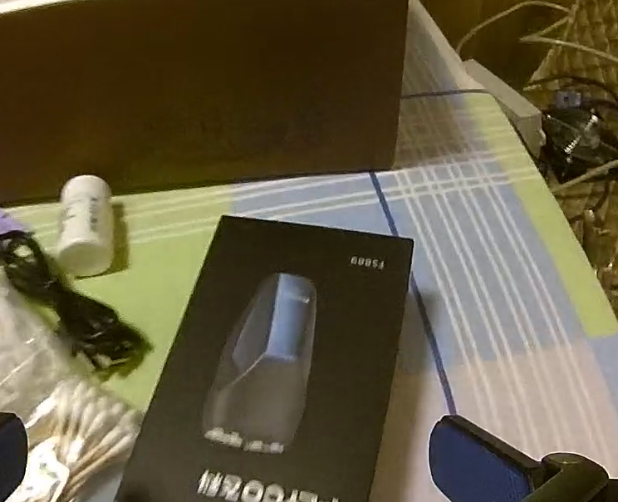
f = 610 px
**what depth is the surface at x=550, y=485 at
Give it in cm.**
About 8.2 centimetres

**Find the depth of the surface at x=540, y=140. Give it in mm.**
About 712 millimetres

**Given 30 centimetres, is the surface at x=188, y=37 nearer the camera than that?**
Yep

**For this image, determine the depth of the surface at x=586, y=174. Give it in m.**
About 0.704 metres

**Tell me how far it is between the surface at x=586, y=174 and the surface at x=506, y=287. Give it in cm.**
About 50.6 centimetres

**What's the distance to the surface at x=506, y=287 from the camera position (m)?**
About 0.278 metres

